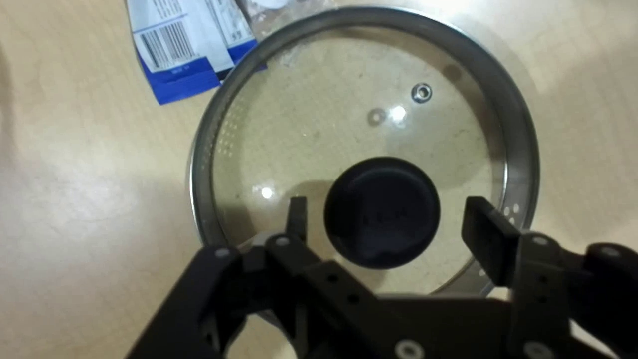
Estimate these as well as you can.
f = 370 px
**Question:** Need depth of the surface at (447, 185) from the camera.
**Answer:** About 0.249 metres

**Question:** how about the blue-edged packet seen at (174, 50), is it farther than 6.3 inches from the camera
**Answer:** Yes

